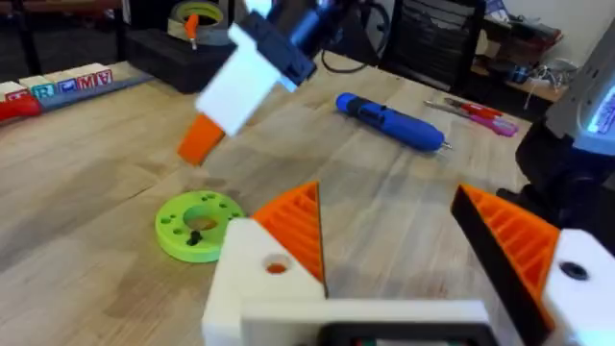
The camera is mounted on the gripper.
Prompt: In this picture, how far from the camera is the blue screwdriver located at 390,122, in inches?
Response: 24

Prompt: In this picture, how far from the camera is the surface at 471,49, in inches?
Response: 62

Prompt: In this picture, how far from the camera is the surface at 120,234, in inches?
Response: 14

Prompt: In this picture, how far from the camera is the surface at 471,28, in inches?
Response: 61

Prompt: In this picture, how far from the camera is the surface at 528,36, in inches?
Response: 68

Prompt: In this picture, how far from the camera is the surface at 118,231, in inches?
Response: 14

